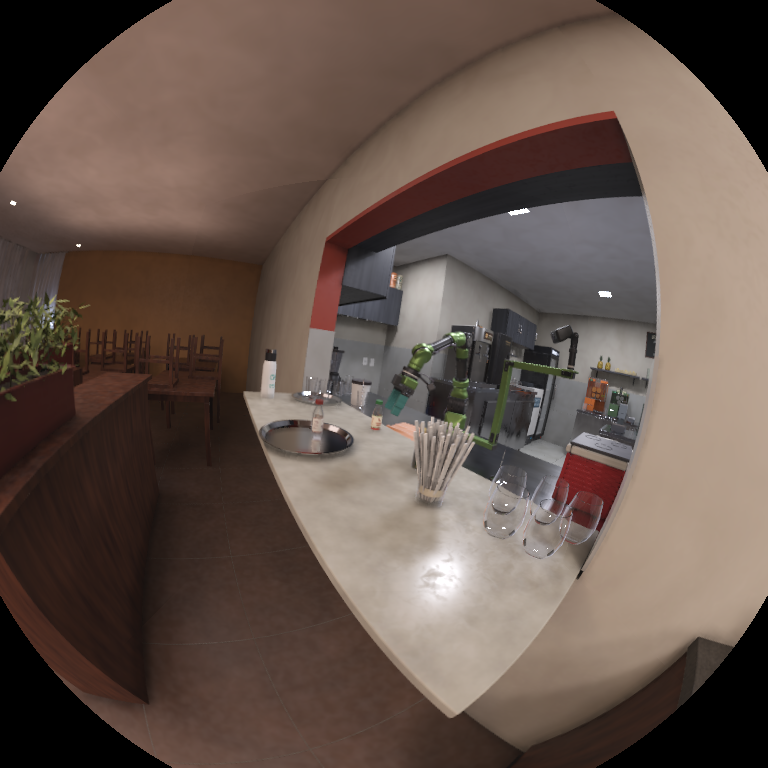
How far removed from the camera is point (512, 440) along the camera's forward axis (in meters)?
3.67

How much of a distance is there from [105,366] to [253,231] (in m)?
2.77

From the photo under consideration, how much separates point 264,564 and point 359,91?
285.3 centimetres

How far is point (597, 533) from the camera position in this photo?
0.47 meters

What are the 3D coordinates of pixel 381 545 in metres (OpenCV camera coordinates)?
(-0.005, 0.323, 0.460)

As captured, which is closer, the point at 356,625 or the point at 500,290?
the point at 356,625

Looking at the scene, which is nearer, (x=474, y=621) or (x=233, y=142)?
(x=474, y=621)

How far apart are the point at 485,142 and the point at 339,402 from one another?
4.990 ft

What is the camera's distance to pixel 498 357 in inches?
132.27

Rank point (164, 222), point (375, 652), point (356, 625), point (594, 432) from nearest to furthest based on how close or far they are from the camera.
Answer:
point (375, 652) → point (356, 625) → point (164, 222) → point (594, 432)

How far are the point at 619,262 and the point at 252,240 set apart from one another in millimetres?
5107

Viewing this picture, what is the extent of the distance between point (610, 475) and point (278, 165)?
9.657 feet

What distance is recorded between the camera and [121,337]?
3443 millimetres

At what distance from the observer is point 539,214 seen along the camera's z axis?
173.2 centimetres

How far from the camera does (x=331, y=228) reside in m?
1.61

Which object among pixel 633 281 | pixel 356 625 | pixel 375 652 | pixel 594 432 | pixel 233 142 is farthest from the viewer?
pixel 594 432

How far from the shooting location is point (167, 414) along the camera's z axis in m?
2.59

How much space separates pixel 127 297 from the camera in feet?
11.02

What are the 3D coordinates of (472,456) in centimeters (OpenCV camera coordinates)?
(41.2, 33.8, 115.3)

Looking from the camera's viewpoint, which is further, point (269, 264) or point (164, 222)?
point (269, 264)

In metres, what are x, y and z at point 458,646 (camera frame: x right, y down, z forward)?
(0.105, 0.369, 0.228)

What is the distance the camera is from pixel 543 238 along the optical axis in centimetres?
211.9

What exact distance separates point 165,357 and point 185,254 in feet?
11.76
